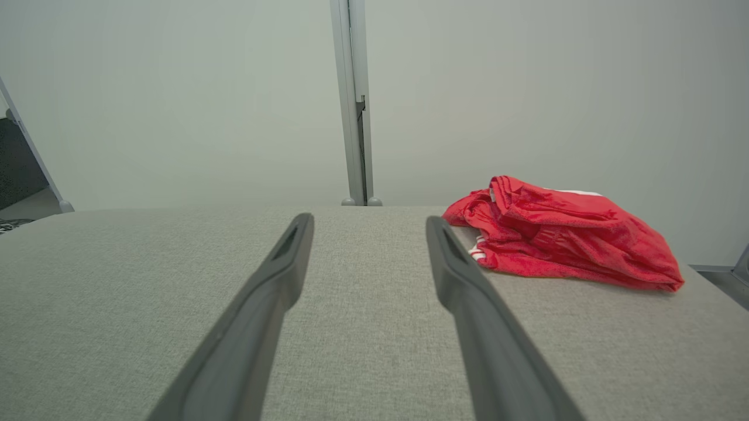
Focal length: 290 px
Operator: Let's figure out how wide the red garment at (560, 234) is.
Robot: Something like 9.0cm.
